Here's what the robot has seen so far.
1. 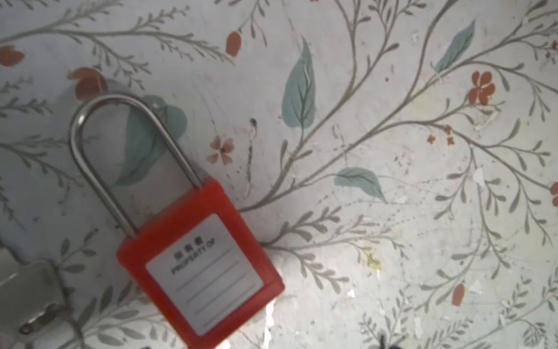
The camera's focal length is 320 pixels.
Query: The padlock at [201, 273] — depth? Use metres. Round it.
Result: 0.10 metres
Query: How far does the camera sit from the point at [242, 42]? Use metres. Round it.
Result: 0.12 metres
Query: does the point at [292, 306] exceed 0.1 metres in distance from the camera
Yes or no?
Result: yes
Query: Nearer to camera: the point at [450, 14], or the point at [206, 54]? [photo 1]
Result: the point at [206, 54]
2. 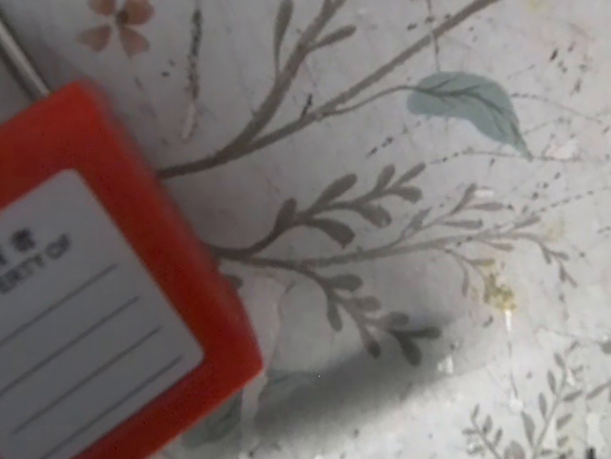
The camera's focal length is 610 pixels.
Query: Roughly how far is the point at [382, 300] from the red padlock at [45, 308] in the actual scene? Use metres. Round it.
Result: 0.06 metres
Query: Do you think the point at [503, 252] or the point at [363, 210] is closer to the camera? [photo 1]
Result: the point at [363, 210]
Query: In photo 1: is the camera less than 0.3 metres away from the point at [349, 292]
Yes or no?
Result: yes
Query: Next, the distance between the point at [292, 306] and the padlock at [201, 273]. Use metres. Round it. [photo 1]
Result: 0.05 metres
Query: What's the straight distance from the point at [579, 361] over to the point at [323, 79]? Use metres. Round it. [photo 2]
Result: 0.08 metres
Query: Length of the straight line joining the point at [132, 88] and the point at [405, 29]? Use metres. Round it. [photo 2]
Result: 0.05 metres
